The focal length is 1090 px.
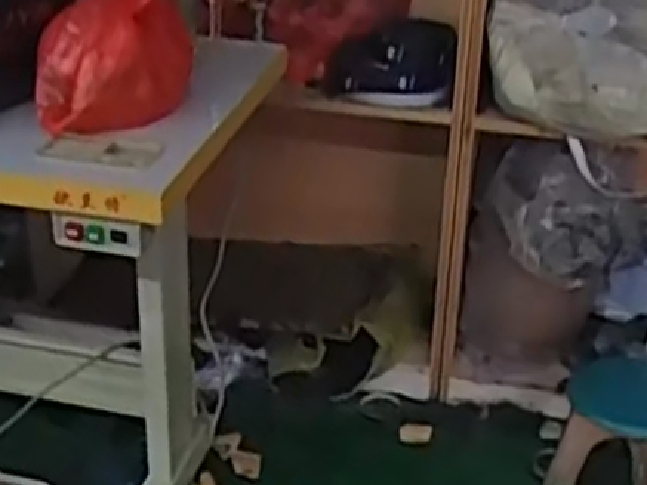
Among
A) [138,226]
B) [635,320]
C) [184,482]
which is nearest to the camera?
[138,226]

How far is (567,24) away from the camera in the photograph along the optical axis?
152.6 centimetres

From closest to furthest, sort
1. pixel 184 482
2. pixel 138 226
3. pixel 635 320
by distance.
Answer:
pixel 138 226 → pixel 184 482 → pixel 635 320

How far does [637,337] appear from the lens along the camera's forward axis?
1.922m

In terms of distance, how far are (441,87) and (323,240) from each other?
548 millimetres

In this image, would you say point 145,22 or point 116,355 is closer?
point 145,22

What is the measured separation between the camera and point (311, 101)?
180.1 cm

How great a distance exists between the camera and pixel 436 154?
6.168ft

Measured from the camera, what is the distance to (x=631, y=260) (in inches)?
71.19

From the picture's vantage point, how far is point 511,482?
1884 mm

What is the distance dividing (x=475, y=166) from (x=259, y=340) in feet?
1.680

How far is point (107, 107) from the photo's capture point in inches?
49.86

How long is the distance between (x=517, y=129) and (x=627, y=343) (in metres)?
0.479

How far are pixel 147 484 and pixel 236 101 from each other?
631mm

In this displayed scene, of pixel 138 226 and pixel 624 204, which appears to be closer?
pixel 138 226

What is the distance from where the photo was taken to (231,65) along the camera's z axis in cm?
147.7

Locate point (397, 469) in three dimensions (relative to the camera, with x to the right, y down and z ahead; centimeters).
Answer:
(12.8, 39.4, 189.7)

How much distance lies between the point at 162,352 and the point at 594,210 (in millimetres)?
724

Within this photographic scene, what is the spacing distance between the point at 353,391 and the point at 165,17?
3.104 ft

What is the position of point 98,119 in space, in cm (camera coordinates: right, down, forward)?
(-25.8, -14.2, 126.3)

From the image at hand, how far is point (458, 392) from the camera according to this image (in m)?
2.002

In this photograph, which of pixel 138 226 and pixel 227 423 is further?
pixel 227 423

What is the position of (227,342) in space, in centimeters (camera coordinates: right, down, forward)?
(-17.6, 18.3, 200.8)
